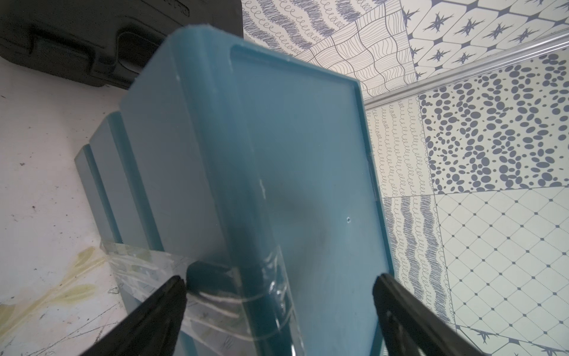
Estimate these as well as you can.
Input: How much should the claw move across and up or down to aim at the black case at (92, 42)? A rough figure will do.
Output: Left by 0.16m, then up by 0.10m
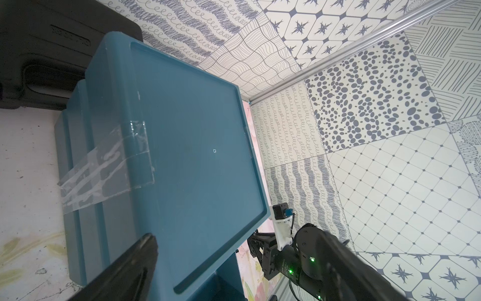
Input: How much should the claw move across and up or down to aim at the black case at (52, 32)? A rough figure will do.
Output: Left by 0.25m, then up by 0.11m
